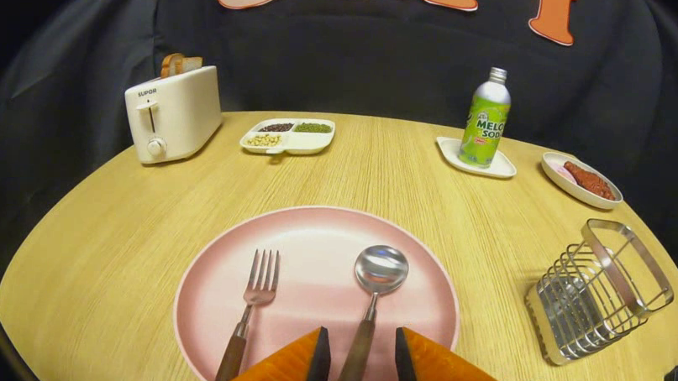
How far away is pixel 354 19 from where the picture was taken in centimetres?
57.6

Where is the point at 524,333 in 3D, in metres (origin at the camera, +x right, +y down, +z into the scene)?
(0.151, 0.131, 0.157)

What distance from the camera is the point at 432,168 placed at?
0.416m

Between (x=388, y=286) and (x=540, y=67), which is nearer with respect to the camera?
(x=388, y=286)

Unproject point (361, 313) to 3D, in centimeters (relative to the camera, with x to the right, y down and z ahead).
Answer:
(1.5, 10.3, 18.3)

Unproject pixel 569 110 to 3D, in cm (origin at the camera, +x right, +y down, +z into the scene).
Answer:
(66.6, -30.8, 57.0)

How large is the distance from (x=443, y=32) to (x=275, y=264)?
70.2 cm

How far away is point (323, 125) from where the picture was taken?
53.3cm

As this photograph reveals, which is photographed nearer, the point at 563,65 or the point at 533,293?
the point at 533,293

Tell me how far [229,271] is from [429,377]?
0.590 feet

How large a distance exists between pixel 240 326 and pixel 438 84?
71.8 cm

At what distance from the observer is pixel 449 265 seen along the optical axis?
9.18 inches

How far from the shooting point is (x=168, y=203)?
308mm

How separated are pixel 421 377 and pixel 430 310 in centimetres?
10.7

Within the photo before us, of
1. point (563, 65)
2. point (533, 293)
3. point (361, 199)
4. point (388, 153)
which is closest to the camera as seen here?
point (533, 293)

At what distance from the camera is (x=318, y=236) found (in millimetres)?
255

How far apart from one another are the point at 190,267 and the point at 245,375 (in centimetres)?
12.1

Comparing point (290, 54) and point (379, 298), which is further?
point (290, 54)

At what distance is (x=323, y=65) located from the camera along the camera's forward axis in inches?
26.24

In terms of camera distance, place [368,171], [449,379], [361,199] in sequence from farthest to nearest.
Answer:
1. [368,171]
2. [361,199]
3. [449,379]

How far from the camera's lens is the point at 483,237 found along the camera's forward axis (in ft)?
0.882

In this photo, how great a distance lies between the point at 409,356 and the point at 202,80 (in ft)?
1.712

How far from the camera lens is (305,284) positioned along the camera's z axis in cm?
20.6
